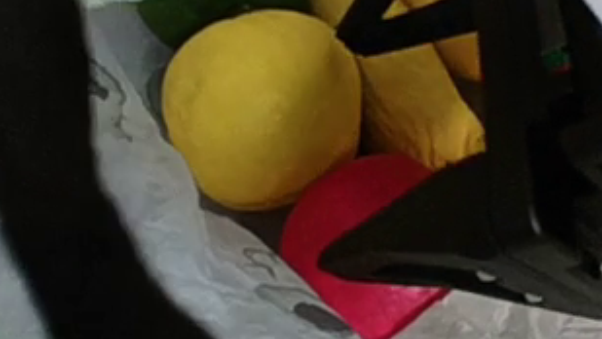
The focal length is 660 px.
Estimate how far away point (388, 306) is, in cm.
19.0
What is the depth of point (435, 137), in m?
0.251
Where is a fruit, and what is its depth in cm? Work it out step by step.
Pixel: (263, 88)
Endpoints: (215, 24), (312, 180)
Span in pixels = √((312 - 215)² + (180 - 24)²) = 184 px
Real span ≈ 6.4 cm
Depth = focal length × real span / span in pixels = 660 × 6.4 / 184 = 23.0 cm
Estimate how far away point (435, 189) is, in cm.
14.1
